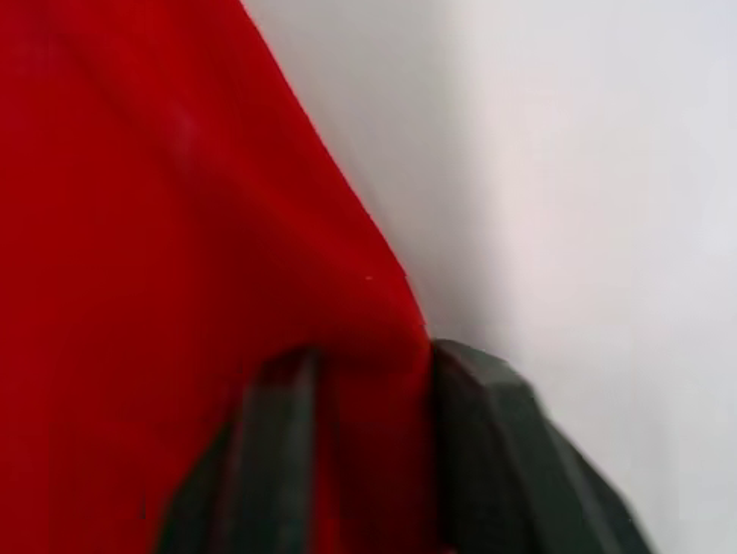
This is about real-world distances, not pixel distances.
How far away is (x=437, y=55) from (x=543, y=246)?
35 millimetres

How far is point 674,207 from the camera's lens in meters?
0.092

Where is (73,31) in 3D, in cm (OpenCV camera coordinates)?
(-4.5, -3.8, 8.9)

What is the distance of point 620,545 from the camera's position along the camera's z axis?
0.062 m

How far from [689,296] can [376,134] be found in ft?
0.177

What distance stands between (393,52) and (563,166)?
0.108ft

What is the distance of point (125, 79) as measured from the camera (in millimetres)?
89

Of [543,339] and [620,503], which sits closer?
[620,503]

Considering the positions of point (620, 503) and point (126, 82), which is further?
point (126, 82)

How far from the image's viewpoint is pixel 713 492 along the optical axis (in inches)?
3.44

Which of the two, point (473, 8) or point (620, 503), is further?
point (473, 8)

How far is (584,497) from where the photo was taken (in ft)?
0.208

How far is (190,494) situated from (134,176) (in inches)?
1.96

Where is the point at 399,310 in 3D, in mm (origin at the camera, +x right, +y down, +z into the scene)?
(5, 5, 88)

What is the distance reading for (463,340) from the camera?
0.301 feet

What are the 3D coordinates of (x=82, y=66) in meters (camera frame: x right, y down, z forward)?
(-0.044, -0.033, 0.090)

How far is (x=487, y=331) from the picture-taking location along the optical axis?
0.302 ft

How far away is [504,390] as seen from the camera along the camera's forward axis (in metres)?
0.073

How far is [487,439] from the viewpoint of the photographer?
7.1cm

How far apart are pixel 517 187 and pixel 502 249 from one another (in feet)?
0.033

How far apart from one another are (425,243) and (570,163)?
0.085 ft
